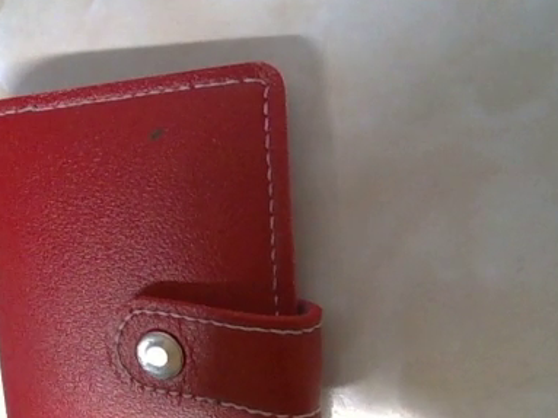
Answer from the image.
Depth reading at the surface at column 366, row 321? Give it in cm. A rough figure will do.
11
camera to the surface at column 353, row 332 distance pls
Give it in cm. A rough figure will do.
11
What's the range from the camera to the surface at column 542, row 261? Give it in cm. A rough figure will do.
10
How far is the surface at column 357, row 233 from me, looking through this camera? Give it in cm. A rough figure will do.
11
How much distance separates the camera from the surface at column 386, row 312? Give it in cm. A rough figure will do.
11
